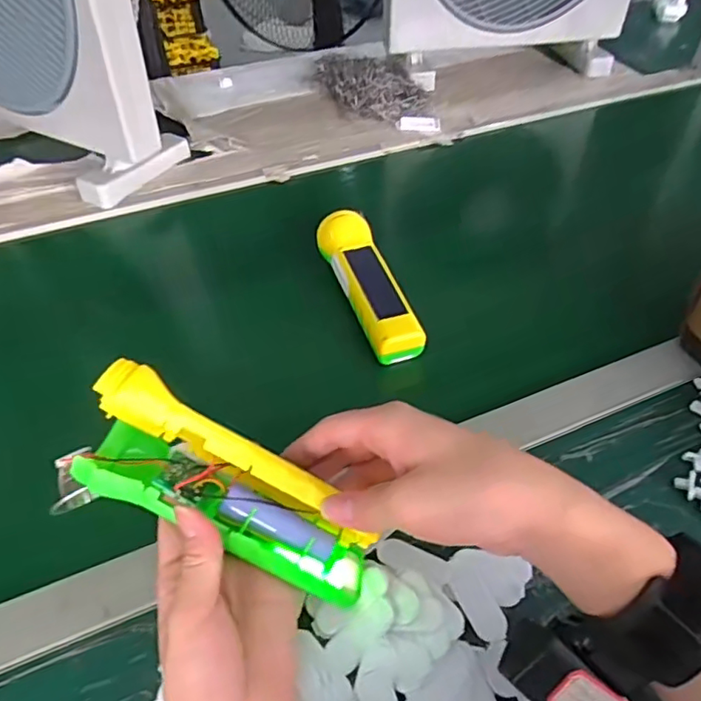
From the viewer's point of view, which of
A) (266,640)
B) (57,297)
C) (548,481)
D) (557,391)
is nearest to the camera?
(548,481)

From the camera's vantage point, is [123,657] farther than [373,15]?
No

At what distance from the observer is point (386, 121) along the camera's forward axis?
0.771 m

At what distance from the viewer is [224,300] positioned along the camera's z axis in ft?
2.568

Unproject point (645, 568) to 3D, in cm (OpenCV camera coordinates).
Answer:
(12.6, 9.3, 24.3)

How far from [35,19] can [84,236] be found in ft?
1.294

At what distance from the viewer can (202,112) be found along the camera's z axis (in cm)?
79.4

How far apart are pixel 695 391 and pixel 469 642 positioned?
277 millimetres

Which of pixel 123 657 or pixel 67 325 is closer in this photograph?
pixel 123 657

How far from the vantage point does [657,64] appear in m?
0.982

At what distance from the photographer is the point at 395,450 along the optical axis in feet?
0.907

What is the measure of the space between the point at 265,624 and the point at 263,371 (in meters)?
0.542

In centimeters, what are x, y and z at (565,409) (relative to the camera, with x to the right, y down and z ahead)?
(18.1, 4.9, 48.0)

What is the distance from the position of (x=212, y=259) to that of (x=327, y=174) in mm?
189

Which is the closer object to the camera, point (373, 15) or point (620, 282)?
point (373, 15)

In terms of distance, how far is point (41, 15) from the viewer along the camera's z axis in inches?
21.41

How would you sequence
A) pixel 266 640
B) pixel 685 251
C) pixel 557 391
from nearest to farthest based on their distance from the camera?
pixel 266 640 < pixel 557 391 < pixel 685 251

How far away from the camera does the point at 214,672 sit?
0.265 meters

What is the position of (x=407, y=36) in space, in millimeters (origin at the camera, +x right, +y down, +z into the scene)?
(83, -457, 830)

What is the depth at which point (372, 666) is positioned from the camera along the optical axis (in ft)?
1.033

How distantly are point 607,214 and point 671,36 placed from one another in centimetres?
33.9

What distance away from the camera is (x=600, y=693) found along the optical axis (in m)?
0.255

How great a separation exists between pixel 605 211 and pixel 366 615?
1.142 metres
